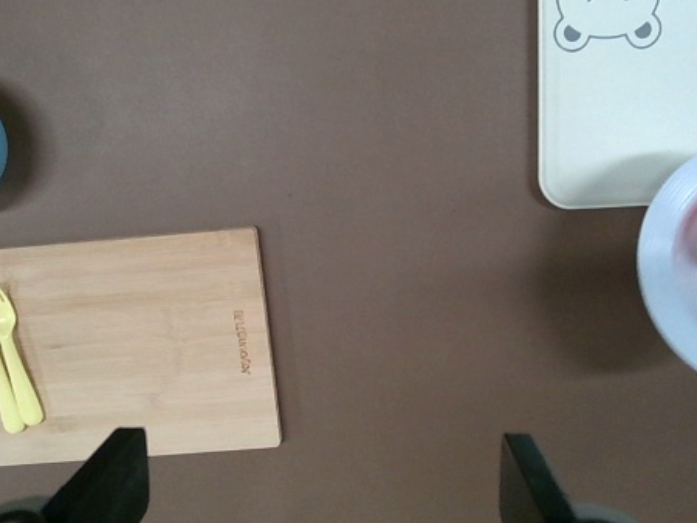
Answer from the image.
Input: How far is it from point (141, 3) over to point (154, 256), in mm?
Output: about 247mm
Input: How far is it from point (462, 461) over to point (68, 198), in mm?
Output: about 504mm
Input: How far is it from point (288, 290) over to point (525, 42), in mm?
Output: about 343mm
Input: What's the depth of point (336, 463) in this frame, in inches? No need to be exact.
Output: about 26in
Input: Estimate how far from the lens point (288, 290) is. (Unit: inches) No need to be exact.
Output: about 25in
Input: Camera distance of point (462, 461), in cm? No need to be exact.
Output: about 67cm
